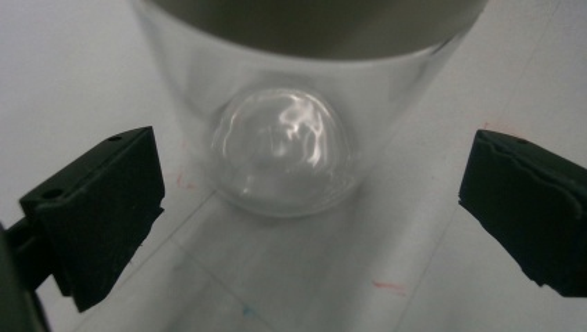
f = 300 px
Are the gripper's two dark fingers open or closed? Open
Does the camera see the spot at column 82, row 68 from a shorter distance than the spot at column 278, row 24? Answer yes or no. yes
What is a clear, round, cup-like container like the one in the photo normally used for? Holding drinks or other contents
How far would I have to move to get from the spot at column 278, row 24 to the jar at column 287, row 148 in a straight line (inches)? approx. 3.6 inches
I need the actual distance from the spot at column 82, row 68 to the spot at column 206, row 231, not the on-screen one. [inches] approx. 4.6 inches
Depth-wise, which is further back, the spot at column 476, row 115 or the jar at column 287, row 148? the spot at column 476, row 115
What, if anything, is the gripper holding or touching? Nothing
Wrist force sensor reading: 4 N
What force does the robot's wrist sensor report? The wrist force sensor reports 4 N.
